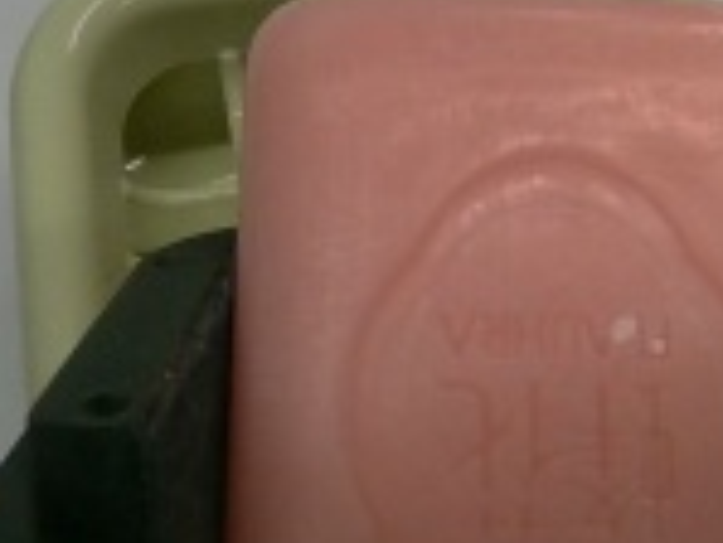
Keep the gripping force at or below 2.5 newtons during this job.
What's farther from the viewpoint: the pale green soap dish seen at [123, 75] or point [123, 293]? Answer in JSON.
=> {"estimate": "pale green soap dish seen at [123, 75]"}
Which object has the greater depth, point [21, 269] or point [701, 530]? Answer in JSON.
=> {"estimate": "point [21, 269]"}
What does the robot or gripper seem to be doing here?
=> Picking up or placing a bar
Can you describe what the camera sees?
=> A pink bar with rounded corners and stamped lettering fills most of the right side of the view. Behind it on the left is a pale green plastic holder with an opening in it. A dark gripper finger reaches in from the lower left, close against the bar's side.
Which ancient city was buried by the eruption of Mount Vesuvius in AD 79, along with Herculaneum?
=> Pompeii
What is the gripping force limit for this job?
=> The gripping force limit is 2.5 newtons.
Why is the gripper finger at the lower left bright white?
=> It isn't white; the finger at the lower left is very dark, close to black.
